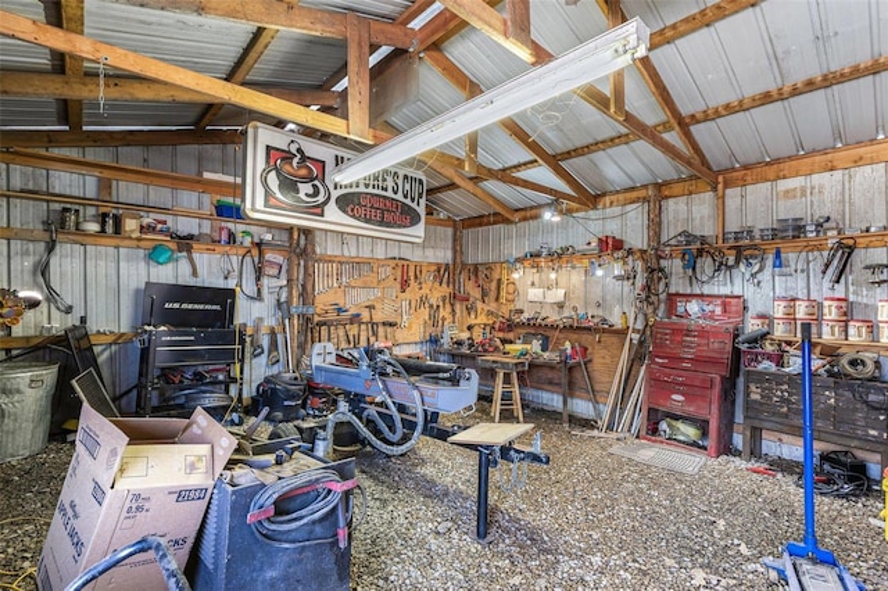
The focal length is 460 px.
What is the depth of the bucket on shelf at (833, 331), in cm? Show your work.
Edge pixels: (820, 330), (846, 330)
Physical size ≈ 25.3 cm
Size in the image = 846 - 820 = 26 px
Distance from the camera = focal length · physical size / size in the image = 460 · 25.3 / 26 = 447.6 cm
